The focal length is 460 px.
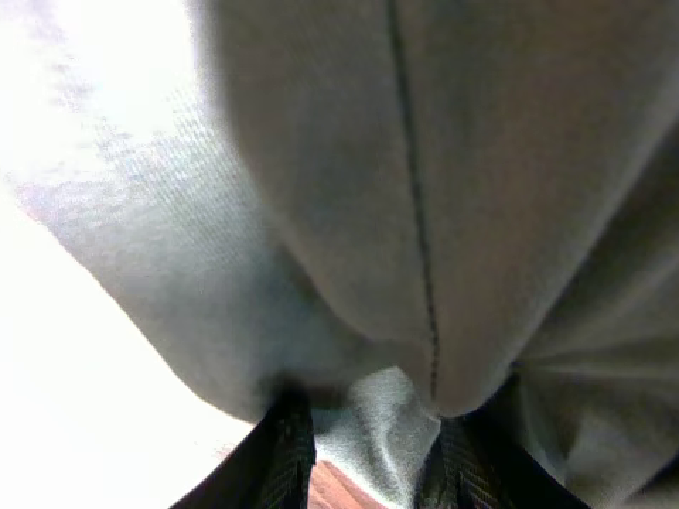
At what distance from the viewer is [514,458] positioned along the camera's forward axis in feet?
0.206

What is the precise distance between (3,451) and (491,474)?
0.132 meters

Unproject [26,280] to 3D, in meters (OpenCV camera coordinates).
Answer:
(-0.072, 0.006, 0.111)

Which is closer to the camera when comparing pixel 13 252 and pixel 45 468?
pixel 13 252

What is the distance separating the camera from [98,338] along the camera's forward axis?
119mm

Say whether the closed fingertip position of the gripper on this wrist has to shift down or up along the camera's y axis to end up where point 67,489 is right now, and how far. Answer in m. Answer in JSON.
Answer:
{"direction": "down", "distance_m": 0.033}

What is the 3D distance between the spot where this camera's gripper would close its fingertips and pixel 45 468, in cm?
9.9

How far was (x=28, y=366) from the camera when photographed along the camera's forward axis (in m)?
0.121

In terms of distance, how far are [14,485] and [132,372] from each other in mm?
50

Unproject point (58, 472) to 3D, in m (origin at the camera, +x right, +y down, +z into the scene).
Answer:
(-0.078, 0.061, 0.134)

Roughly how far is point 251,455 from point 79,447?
0.091 meters

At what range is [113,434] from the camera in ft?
0.429

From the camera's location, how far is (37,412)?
12.6cm

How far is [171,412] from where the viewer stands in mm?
129

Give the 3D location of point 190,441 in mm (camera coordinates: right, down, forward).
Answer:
(-42, 53, 134)

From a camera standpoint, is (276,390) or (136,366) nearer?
(276,390)

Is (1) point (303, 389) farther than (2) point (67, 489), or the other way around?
(2) point (67, 489)

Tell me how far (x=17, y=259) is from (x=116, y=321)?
25 mm

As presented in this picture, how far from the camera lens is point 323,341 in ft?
0.298

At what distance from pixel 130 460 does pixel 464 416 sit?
0.335ft

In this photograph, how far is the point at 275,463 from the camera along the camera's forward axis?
0.069 metres

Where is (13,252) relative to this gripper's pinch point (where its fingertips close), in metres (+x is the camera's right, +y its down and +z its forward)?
(-0.080, -0.034, 0.013)

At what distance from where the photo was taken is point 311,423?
97 mm

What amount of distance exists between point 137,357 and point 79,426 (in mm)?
28
